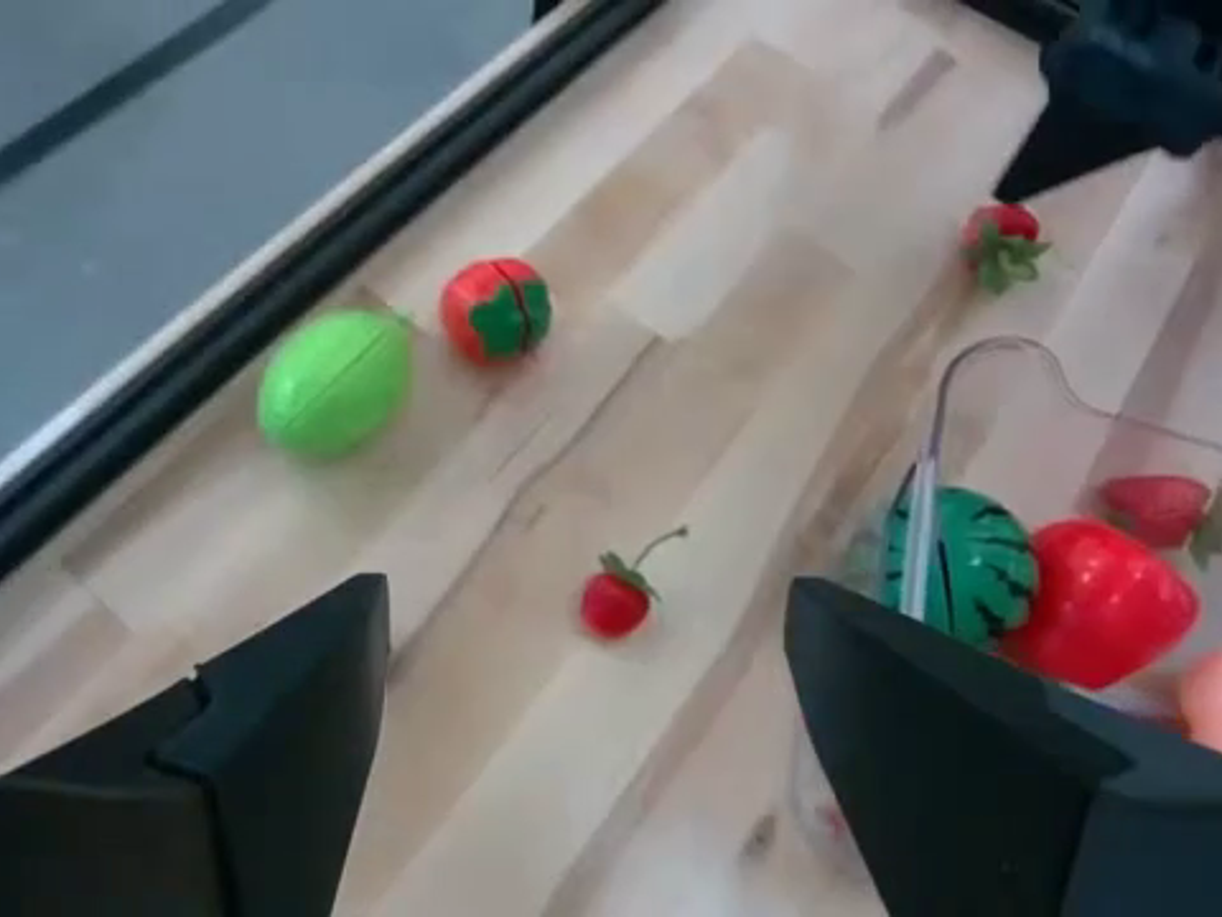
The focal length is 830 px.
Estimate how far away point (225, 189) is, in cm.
147.9
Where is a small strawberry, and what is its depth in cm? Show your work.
Pixel: (1004, 245)
Edge pixels: (988, 207), (1020, 282)
Size in pixels = √((1020 − 988)² + (282 − 207)²) = 82 px
Real size ≈ 4.0 cm
Depth = focal length × real size ÷ size in pixels = 830 × 4.0 ÷ 82 = 40.5 cm
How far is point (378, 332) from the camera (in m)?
0.328
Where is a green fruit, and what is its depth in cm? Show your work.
Pixel: (337, 383)
Edge pixels: (263, 384), (408, 384)
Size in pixels = 408 − 263 = 145 px
Real size ≈ 5.6 cm
Depth = focal length × real size ÷ size in pixels = 830 × 5.6 ÷ 145 = 32.1 cm
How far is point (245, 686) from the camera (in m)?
0.072
